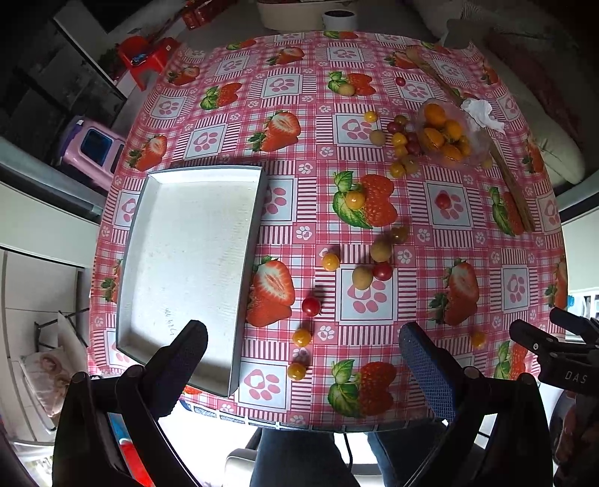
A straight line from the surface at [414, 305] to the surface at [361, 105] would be 31.7 centimeters long.
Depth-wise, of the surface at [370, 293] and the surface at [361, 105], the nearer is the surface at [370, 293].
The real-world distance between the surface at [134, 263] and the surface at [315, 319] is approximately 28.5 centimeters.
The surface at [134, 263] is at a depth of 29.2 centimeters.
